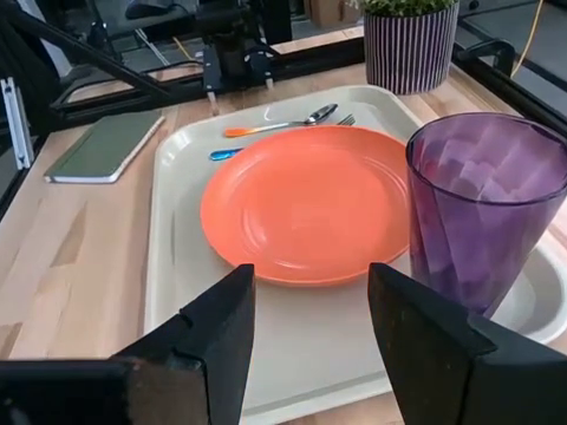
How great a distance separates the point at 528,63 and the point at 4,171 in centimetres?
269.6

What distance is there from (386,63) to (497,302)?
0.420 metres

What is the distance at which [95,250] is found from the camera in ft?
1.447

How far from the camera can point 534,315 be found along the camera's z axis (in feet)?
1.003

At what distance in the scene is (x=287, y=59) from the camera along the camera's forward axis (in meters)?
0.711

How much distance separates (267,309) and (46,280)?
25.8 cm

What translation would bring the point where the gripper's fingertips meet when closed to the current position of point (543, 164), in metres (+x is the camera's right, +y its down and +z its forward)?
(0.146, -0.047, 0.119)

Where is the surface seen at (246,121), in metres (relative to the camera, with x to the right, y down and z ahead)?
(-0.058, -0.141, 0.590)

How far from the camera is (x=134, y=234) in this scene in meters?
0.452

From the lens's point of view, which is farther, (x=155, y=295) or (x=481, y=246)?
(x=155, y=295)

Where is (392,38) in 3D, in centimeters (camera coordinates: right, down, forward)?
(15.4, -24.7, 54.0)

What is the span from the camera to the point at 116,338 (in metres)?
0.352

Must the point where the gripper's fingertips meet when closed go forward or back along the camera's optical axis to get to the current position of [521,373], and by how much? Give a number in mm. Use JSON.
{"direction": "back", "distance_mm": 59}

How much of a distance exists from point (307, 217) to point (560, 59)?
2635 millimetres

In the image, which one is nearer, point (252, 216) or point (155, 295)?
point (155, 295)

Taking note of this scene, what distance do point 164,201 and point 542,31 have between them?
121.15 inches

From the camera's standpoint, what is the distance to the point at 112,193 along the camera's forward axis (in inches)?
20.33

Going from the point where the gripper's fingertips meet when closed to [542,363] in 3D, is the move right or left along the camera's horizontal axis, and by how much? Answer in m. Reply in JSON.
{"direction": "right", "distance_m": 0.023}

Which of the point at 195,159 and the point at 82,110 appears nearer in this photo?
the point at 195,159

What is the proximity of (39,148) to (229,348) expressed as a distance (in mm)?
714

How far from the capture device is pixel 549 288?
1.023ft

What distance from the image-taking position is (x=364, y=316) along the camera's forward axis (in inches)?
12.98

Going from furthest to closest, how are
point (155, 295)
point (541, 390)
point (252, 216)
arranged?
point (252, 216) → point (155, 295) → point (541, 390)

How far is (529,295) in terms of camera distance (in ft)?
1.050

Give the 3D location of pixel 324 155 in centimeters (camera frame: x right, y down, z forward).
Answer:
(5.1, -7.2, 48.5)

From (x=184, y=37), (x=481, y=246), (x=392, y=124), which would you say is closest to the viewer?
(x=481, y=246)

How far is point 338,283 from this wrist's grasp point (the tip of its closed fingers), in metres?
0.236
